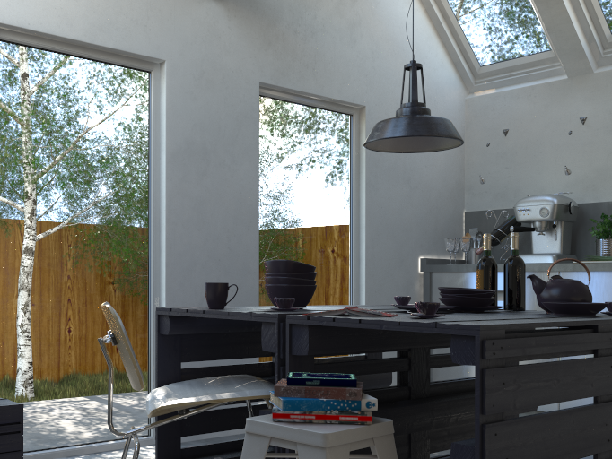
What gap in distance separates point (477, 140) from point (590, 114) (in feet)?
2.83

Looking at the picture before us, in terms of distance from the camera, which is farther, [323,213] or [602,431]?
[323,213]

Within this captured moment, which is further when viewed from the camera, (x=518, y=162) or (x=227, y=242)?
(x=518, y=162)

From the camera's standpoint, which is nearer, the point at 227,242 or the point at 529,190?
the point at 227,242

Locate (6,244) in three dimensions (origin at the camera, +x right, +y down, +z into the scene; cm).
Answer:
(-146, 7, 371)

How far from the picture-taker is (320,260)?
17.3ft

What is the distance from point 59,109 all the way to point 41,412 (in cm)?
155

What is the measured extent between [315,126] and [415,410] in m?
2.63

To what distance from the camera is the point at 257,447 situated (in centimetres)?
226

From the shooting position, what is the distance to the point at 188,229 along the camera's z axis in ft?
14.4

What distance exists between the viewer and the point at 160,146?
4.35 m

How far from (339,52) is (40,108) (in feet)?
7.29

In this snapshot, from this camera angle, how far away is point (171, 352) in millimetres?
3356

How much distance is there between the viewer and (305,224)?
5.18m

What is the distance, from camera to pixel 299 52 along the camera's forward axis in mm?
5102

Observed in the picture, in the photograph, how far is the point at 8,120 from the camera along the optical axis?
12.3 ft

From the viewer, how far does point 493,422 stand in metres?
2.24

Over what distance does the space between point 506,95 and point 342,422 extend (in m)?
4.40

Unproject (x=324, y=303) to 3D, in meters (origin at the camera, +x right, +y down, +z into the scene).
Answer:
(0.11, 0.50, 5.26)

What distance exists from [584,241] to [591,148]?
25.0 inches

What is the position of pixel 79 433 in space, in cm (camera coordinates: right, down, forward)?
(-119, 106, 393)

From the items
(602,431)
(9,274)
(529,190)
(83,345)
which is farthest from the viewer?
(529,190)

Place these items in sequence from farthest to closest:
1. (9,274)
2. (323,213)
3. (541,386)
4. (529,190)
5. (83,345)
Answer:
1. (529,190)
2. (323,213)
3. (83,345)
4. (9,274)
5. (541,386)
